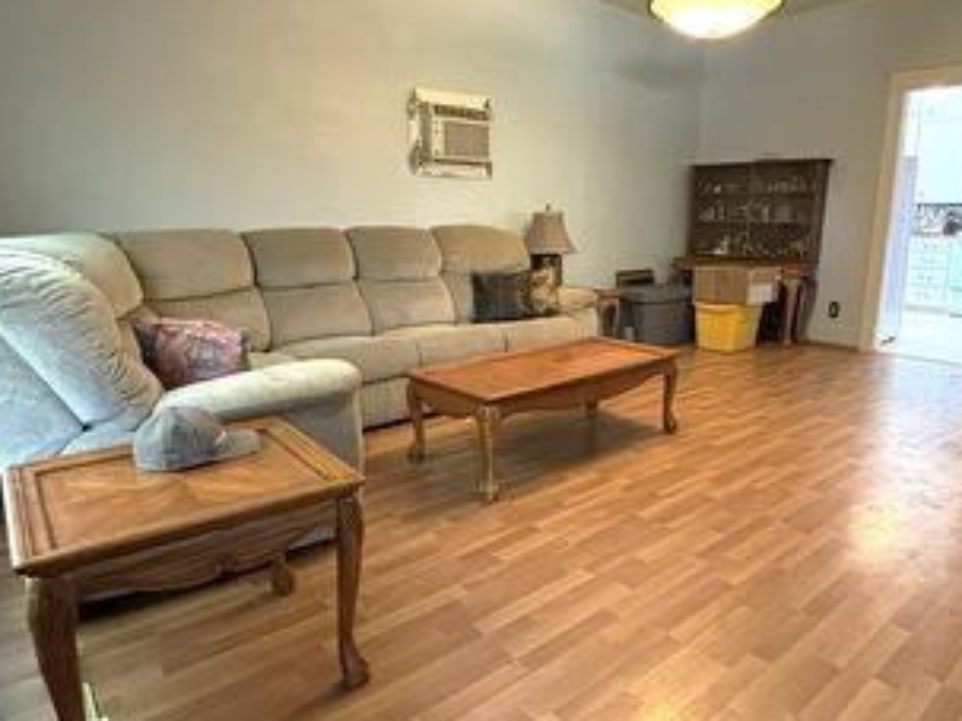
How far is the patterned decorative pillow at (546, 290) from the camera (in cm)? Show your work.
Endpoints: (545, 264), (545, 316)
Physical size ≈ 33.7 cm
Size in pixels = 316 − 264 = 52 px
Focal length ≈ 640 px
Depth = focal length × physical size / size in pixels = 640 × 33.7 / 52 = 414.8 cm
